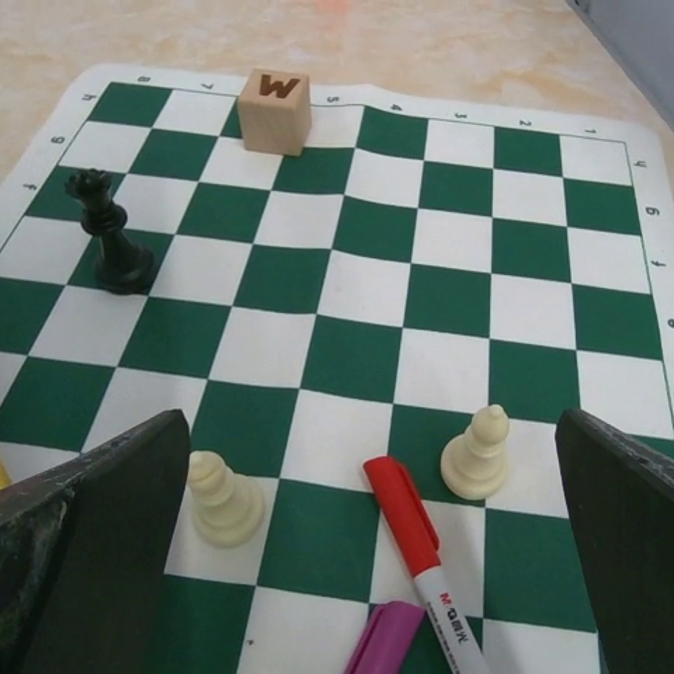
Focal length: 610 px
With x set to the purple-capped marker seen at (385,639)'s center column, would img[:, :x] contain the wooden cube seen at (274,98)'s center?
Answer:
yes
If the wooden cube seen at (274,98) is ranked as more distant from the camera than the purple-capped marker seen at (385,639), is that ranking wrong or correct?
Answer:
correct
Suppose someone exchanges the positions of the purple-capped marker seen at (385,639) and the wooden cube seen at (274,98); where would the wooden cube seen at (274,98) sit relative to the purple-capped marker seen at (385,639) in the photo, right or left?
Answer:
right
If a ripple spread out evenly in all directions from the camera, which object would it pass second, the purple-capped marker seen at (385,639) or the wooden cube seen at (274,98)?
Answer:
the wooden cube
